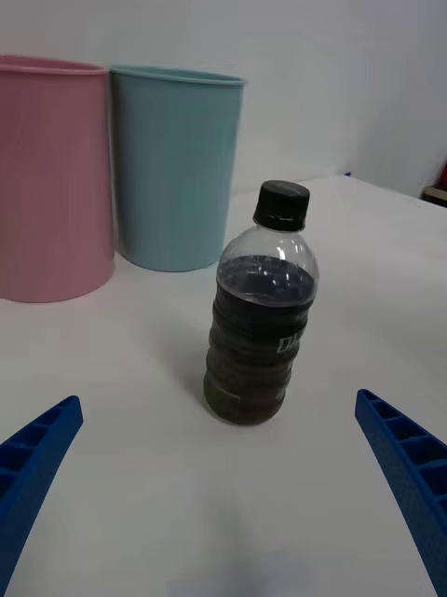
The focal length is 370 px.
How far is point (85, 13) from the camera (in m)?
0.431
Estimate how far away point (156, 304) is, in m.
0.419
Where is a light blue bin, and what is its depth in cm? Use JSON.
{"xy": [177, 167], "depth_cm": 40.1}
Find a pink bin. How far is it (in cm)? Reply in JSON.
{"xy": [51, 177], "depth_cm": 33.2}
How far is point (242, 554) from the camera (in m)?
0.214
